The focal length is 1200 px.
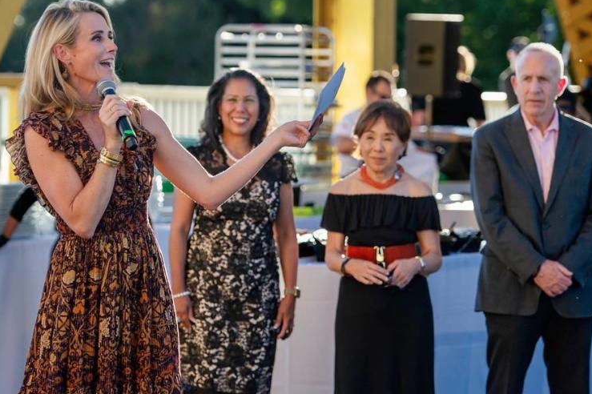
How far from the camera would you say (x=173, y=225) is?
4.63 metres

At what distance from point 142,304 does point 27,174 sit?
0.46 m

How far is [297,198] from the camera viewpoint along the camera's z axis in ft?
23.0

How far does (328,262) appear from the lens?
4.70 metres

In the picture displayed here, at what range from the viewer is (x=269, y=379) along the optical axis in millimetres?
4582

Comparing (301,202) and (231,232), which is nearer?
(231,232)

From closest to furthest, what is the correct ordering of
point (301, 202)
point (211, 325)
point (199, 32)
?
point (211, 325) → point (301, 202) → point (199, 32)

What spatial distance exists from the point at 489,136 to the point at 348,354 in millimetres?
1044

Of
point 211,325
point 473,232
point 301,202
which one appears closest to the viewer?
point 211,325

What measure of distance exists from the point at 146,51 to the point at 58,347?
4248 centimetres

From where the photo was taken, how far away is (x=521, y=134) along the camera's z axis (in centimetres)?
479

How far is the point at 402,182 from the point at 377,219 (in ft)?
0.63

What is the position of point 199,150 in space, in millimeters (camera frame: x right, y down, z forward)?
(-380, -184, 4691)

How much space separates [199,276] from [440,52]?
6274mm

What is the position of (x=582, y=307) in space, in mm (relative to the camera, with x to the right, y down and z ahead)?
(1124, 435, 4709)

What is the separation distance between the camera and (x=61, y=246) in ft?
10.4

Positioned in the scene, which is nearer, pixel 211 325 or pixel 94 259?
pixel 94 259

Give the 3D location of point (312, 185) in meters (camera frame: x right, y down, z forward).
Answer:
(0.13, -0.10, 9.89)

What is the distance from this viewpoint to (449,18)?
34.6 feet

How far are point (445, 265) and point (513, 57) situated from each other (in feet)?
11.7

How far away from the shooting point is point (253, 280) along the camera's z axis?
4560 millimetres

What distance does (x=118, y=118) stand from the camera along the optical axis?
2.90 m

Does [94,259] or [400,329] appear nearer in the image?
[94,259]
